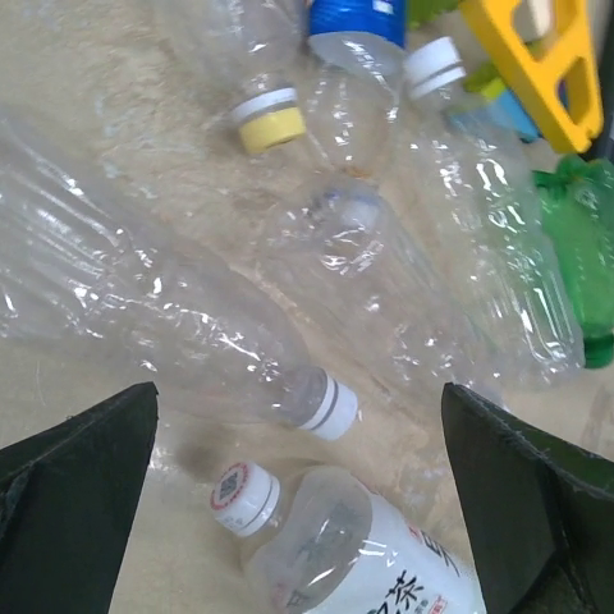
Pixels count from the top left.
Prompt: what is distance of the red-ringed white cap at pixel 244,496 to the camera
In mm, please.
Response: 215 mm

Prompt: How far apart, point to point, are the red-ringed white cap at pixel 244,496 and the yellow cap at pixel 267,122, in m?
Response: 0.163 m

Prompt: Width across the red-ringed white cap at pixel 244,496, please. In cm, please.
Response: 2.9 cm

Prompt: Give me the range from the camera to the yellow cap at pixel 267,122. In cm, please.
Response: 21.8 cm

